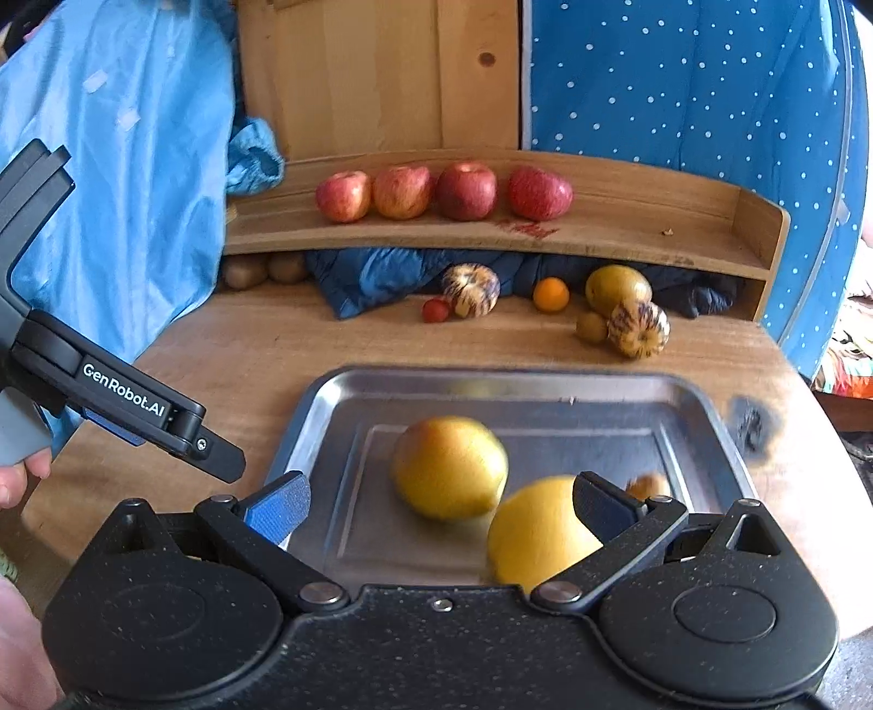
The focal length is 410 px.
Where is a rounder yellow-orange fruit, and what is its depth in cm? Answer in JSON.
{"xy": [450, 467], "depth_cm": 19.7}
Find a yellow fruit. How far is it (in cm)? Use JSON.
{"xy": [538, 533], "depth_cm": 16.3}
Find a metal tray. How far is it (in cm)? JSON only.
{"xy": [322, 407], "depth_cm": 28.8}
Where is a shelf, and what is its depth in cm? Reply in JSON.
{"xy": [628, 235], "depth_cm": 38.4}
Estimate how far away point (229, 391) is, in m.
0.31
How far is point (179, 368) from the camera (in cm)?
34.2
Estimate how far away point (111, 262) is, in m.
0.30
